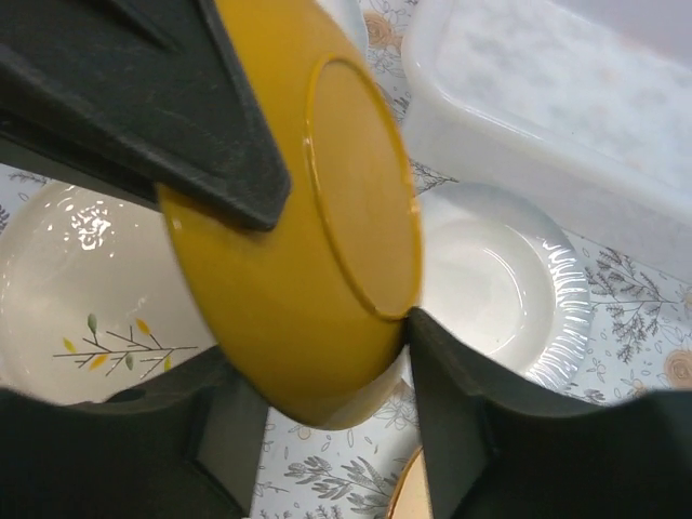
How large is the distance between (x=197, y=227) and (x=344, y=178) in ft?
0.151

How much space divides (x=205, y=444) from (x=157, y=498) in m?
0.012

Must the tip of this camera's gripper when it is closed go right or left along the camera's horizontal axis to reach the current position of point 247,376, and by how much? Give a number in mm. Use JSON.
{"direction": "left", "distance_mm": 20}

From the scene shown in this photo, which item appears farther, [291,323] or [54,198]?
[54,198]

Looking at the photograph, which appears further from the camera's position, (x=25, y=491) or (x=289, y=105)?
(x=289, y=105)

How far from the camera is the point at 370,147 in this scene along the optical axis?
0.131m

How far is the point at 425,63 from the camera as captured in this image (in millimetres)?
251

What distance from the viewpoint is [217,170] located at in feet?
0.252

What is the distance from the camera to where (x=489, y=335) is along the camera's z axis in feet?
1.110

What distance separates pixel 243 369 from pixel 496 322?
28.9cm

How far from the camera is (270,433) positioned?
30.5 cm

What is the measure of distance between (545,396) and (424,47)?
238mm

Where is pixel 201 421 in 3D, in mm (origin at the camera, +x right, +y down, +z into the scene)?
(-24, 26, 71)

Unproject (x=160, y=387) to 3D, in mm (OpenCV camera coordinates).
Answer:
(-35, 23, 80)

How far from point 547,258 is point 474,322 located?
0.264 feet

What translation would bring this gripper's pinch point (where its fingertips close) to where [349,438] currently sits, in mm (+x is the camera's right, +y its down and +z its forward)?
(4, 110, 165)

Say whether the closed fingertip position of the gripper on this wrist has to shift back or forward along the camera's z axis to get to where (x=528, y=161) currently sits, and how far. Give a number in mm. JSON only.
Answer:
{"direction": "forward", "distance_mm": 122}

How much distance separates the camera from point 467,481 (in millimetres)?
75

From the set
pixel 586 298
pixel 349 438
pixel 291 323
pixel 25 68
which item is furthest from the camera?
pixel 586 298

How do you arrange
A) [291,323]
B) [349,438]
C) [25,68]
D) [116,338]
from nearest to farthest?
[25,68]
[291,323]
[116,338]
[349,438]

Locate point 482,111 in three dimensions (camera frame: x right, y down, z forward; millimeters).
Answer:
(81, -90, 251)

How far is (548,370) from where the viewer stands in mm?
320

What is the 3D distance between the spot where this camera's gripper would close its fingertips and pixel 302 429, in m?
0.192

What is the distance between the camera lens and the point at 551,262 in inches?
13.52

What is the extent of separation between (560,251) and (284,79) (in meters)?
0.311

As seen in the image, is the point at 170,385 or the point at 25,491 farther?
the point at 170,385

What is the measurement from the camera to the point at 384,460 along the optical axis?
315mm
